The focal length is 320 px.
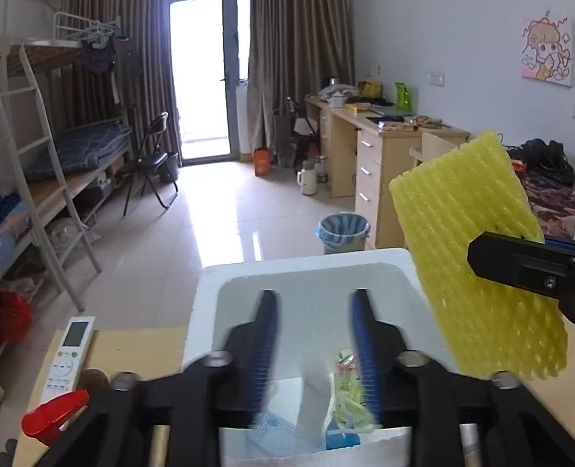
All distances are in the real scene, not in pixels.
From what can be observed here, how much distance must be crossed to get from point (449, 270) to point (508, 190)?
4.3 cm

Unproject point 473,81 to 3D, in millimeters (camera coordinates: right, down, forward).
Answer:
(999, -822, 1352)

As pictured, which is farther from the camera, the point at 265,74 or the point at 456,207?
the point at 265,74

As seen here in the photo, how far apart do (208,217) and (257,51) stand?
6.197 ft

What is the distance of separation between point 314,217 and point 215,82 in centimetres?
204.8

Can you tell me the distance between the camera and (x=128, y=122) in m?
2.96

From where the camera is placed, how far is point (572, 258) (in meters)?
0.07

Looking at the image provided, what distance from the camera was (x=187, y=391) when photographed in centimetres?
6.9

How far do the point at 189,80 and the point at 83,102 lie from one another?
4.203ft

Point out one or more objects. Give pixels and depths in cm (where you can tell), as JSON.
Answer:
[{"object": "remote control", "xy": [70, 352], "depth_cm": 32.5}, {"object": "white foam sleeve", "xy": [313, 396], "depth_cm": 27.8}, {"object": "white foam box", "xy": [301, 265], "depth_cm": 24.6}, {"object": "yellow foam net", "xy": [439, 236]}, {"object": "blue mask", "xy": [274, 430], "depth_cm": 23.3}]

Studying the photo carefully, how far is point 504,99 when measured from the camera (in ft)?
3.79

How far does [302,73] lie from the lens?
305.2cm

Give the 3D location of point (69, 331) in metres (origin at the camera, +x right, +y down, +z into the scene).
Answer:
(-0.312, 0.141, 0.356)

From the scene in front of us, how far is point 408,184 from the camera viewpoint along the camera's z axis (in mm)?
131

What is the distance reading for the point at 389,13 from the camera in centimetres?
203.9

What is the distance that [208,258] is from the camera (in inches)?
73.70

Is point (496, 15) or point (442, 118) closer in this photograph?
point (496, 15)

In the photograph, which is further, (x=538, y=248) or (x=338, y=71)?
(x=338, y=71)
